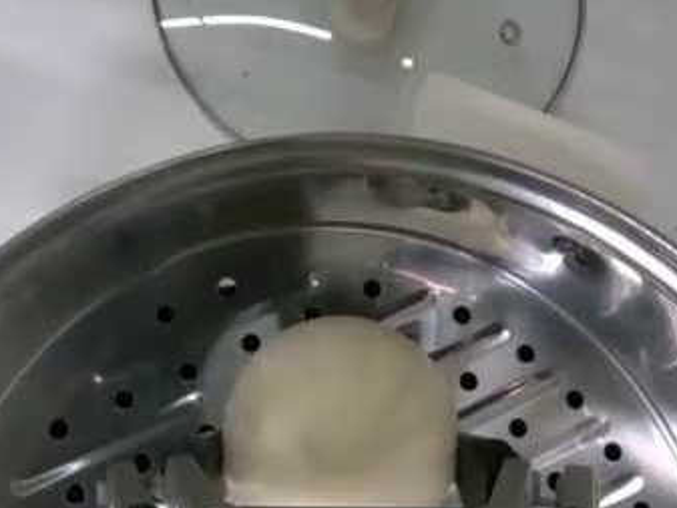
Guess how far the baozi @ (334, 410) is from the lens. Somewhere near 22.6 cm.
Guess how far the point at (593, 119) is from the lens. Somewhere near 44.2 cm.
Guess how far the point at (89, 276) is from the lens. Somewhere near 21.9 cm.
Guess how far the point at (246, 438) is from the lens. Somewhere near 22.7 cm.
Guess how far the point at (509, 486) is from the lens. Somewhere near 16.6 cm.
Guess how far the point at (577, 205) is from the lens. Somewhere near 19.0 cm.
